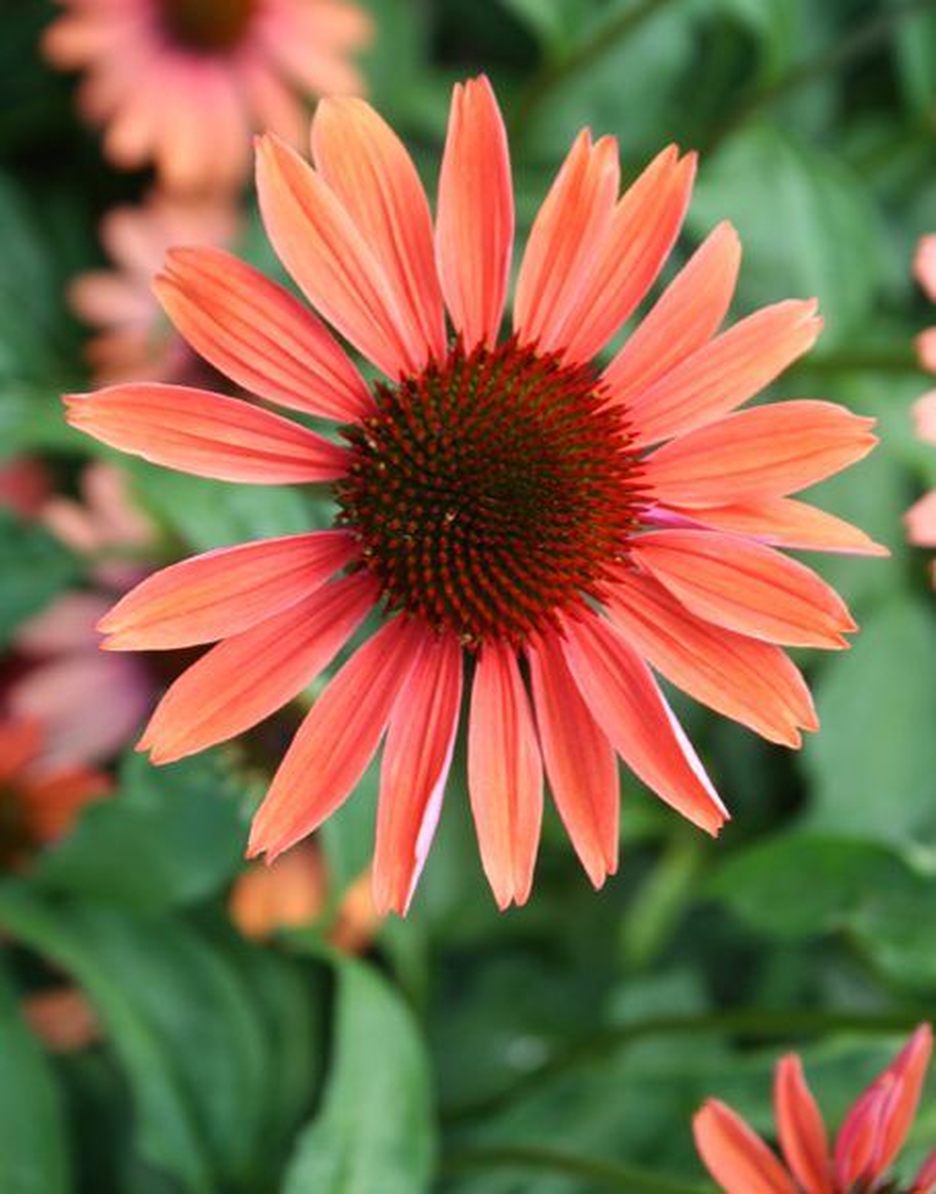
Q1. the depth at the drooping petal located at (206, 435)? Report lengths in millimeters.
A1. 252mm

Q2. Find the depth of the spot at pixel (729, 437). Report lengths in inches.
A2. 10.4in

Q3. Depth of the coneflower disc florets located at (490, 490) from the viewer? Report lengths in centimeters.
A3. 26.8cm

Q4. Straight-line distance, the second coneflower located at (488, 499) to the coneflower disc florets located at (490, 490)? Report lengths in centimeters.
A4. 0.1cm

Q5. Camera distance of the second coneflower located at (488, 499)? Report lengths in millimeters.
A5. 268mm

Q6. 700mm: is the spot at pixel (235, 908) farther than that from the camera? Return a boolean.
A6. false

